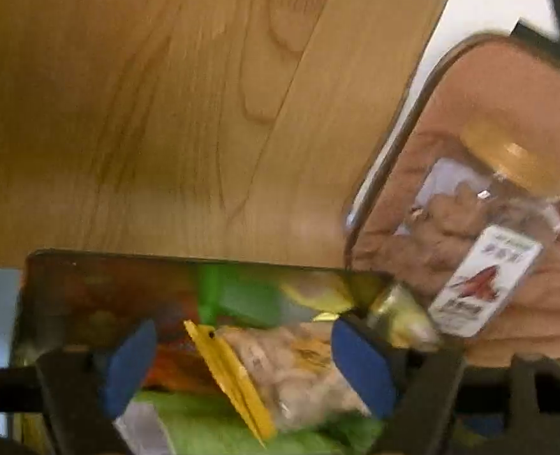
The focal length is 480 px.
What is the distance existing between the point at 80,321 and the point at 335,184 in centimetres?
23.9

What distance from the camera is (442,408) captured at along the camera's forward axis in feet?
0.25

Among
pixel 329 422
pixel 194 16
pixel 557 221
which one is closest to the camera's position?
pixel 329 422

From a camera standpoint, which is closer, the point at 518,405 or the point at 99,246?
the point at 518,405

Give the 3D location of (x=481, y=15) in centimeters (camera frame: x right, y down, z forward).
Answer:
(15.3, -15.5, 30.5)

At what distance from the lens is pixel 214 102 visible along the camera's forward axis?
299mm

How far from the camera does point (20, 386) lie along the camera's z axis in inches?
3.23

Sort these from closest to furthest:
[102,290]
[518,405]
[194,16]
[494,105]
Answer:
[518,405], [102,290], [194,16], [494,105]

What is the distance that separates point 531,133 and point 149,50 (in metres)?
0.32

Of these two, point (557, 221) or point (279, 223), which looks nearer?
point (557, 221)

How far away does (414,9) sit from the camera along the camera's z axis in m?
0.29

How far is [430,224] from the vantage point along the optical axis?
0.33 meters

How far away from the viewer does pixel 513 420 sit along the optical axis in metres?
0.07

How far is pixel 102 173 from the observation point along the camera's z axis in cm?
30.5

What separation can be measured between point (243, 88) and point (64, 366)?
24.5 centimetres

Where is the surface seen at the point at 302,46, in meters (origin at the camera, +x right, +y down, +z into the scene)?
(0.015, -0.116, 0.289)

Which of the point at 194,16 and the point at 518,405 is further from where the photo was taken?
the point at 194,16

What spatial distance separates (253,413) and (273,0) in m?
0.23

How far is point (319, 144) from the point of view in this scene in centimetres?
34.3

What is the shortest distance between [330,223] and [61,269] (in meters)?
0.25

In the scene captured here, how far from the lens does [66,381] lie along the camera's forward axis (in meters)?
0.08

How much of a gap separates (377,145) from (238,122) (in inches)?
4.43

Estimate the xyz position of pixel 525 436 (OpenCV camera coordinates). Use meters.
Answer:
(0.040, 0.034, 0.064)
